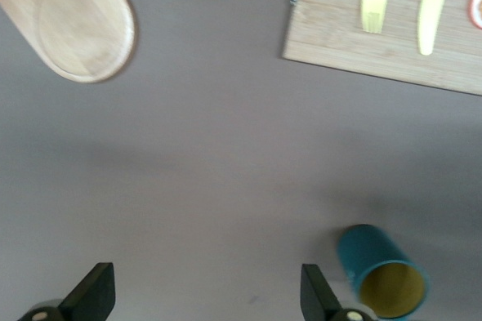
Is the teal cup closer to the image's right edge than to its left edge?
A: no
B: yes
B
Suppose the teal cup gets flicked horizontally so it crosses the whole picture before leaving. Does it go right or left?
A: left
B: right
A
